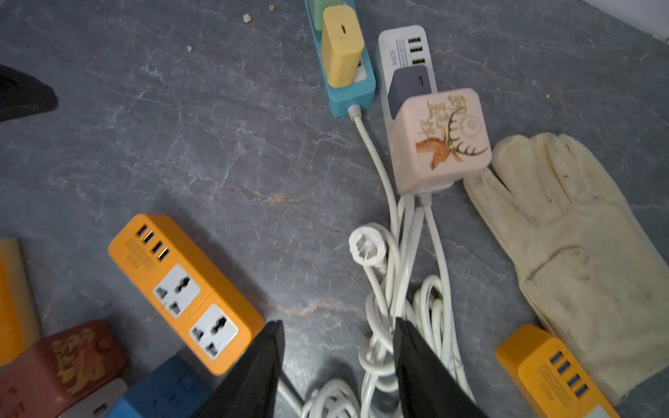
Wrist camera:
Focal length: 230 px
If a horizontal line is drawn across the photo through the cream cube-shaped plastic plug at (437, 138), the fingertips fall below it.
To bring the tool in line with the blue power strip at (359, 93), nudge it right.
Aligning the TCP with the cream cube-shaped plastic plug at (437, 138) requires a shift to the right.
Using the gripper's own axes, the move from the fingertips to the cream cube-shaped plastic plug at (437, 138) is 7.1 cm right, 5.4 cm up and 10.4 cm forward.
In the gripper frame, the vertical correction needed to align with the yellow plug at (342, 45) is 11.1 cm up.
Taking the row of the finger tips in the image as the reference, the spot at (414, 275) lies above it.
